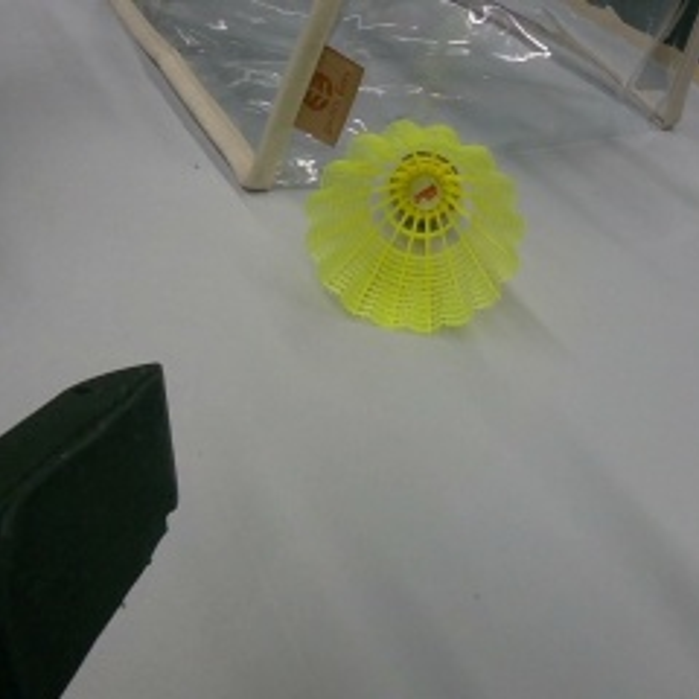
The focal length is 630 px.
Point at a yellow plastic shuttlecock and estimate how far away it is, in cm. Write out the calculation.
Location: (417, 225)
Opposite edges: (342, 302), (489, 155)
Size in the image = sqrt((489 - 342)**2 + (302 - 155)**2) = 208 px
True size ~ 6.4 cm
Distance = focal length * true size / size in the image = 630 * 6.4 / 208 = 19.4 cm
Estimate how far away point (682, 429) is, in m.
0.196
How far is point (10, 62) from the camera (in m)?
0.281
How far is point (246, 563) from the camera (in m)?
0.144
